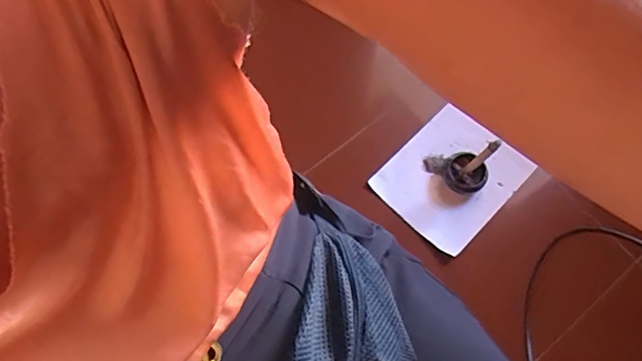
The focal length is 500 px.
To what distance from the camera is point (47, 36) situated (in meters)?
0.149

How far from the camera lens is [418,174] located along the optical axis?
1099mm

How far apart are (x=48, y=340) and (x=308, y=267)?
8.16 inches

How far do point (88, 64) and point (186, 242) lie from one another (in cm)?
11.5

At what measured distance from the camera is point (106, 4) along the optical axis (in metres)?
0.152

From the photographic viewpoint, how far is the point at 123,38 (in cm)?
16.0

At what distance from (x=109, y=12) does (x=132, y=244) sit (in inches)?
4.64

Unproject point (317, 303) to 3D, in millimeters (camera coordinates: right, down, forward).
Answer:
(-3, 96, 392)

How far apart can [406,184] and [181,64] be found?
94.2 cm

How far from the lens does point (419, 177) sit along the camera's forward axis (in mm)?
1094

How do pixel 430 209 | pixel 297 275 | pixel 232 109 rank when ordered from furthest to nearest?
pixel 430 209 → pixel 297 275 → pixel 232 109

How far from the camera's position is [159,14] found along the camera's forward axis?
159 mm

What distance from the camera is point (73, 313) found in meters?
0.241

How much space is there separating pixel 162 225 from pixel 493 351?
1.306ft

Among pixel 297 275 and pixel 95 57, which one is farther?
pixel 297 275

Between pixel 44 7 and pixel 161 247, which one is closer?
pixel 44 7

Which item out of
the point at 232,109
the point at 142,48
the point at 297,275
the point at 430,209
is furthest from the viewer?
the point at 430,209

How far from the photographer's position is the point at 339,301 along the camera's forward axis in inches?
15.74

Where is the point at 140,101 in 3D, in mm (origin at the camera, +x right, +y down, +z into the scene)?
(-64, -28, 179)

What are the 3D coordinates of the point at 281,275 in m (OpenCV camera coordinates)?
(-0.031, 0.074, 0.391)

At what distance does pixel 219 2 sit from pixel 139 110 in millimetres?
49

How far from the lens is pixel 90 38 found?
0.156 metres

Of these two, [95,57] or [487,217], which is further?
[487,217]
